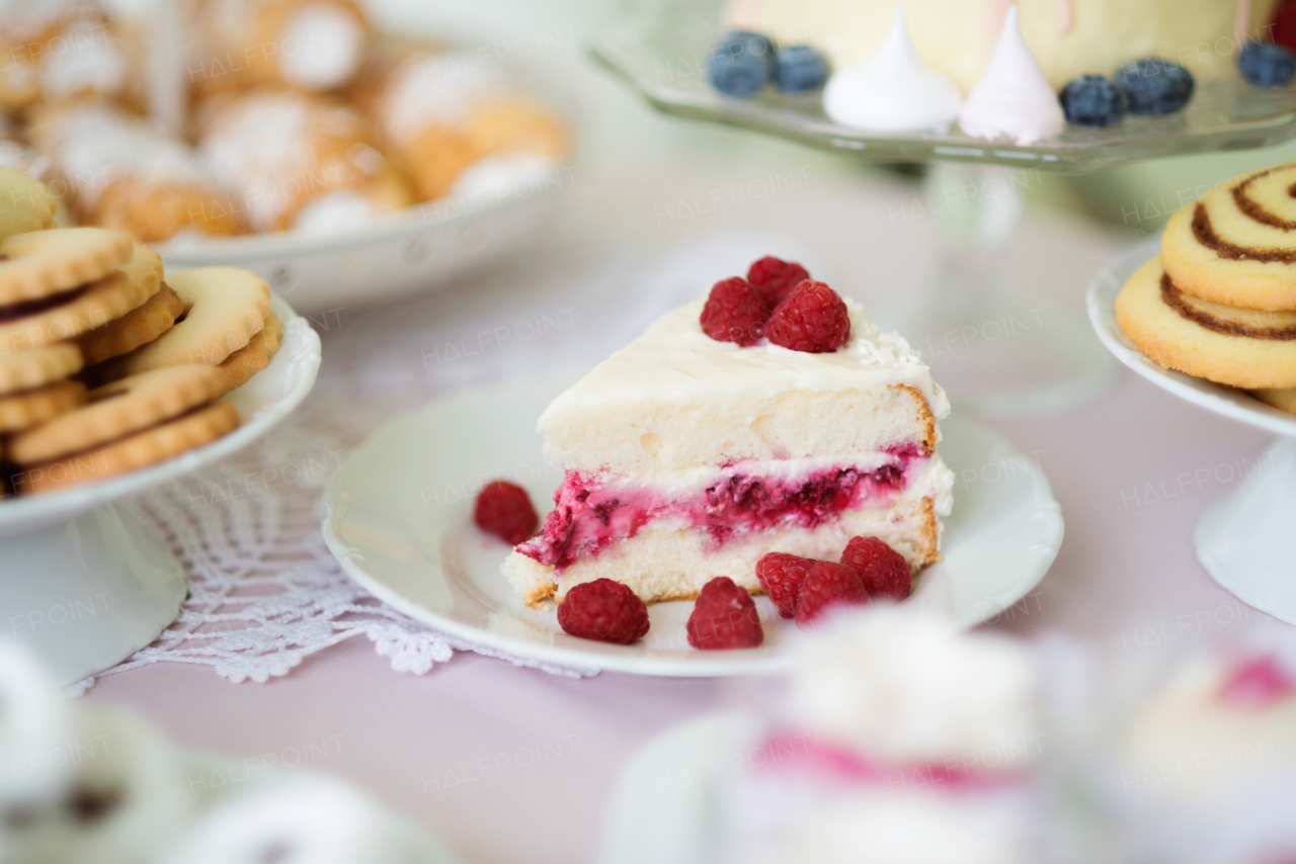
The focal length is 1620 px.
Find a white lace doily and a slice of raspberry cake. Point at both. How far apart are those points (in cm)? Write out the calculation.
White lace doily: pixel (348, 399), depth ~ 49.5 cm
Slice of raspberry cake: pixel (740, 446), depth ~ 40.8 cm
Difference in the image plane ~ 11.6 cm
Depth difference = 49.5 - 40.8 = 8.7 cm
Total distance = sqrt(difference in the image plane**2 + depth difference**2) = sqrt(11.6**2 + 8.7**2) = 14.5 cm
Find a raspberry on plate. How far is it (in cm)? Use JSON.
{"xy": [604, 613], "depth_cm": 37.3}
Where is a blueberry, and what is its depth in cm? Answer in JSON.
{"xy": [1155, 86], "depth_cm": 42.2}
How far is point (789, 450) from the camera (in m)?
0.411
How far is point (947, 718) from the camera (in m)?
0.261
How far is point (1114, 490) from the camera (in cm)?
44.7
